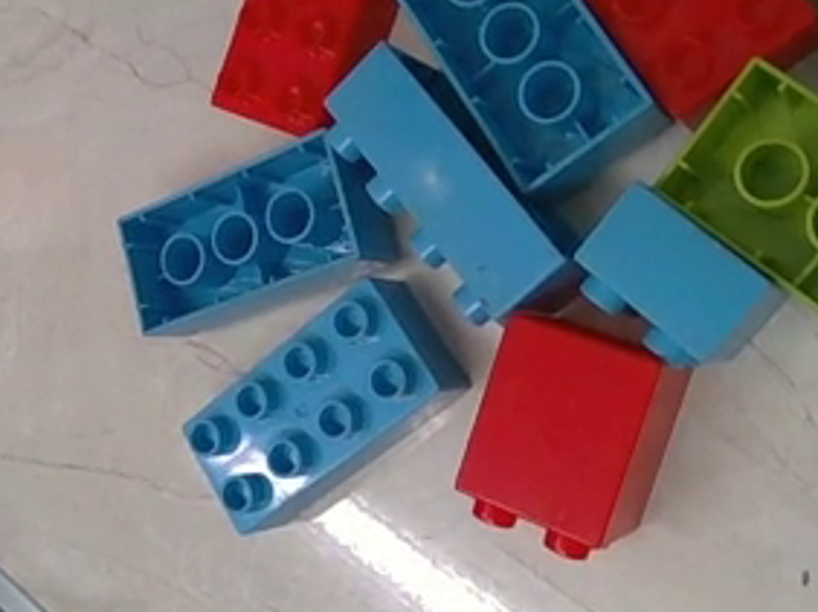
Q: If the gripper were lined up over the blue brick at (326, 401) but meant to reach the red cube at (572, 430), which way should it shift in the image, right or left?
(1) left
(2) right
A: 2
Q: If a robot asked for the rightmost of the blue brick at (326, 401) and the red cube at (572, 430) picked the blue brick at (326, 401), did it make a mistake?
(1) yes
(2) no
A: 1
